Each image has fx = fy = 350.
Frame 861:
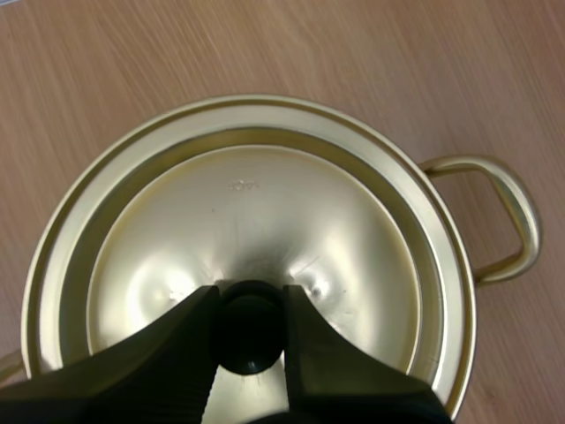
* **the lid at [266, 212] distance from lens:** 14.1 cm
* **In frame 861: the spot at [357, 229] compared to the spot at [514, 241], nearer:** the spot at [357, 229]
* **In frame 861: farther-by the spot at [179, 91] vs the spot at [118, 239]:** 6.7 cm
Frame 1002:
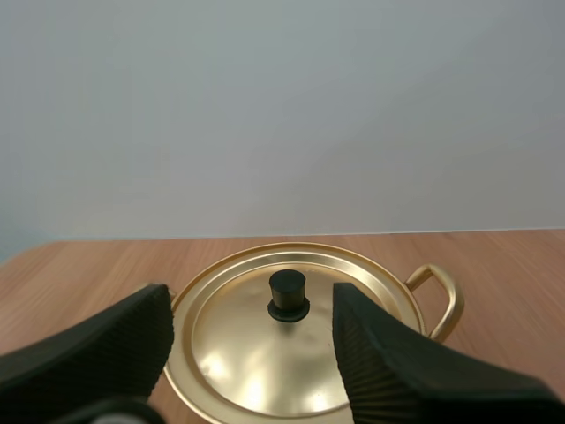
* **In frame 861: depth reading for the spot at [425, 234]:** 14.4 cm
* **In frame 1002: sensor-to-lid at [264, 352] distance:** 20.2 cm
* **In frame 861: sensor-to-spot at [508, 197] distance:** 12.6 cm
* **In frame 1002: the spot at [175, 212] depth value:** 43.8 cm
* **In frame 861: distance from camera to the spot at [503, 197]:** 12.8 cm
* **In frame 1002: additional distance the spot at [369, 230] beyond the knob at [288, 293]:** 23.3 cm
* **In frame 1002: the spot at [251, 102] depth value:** 37.0 cm
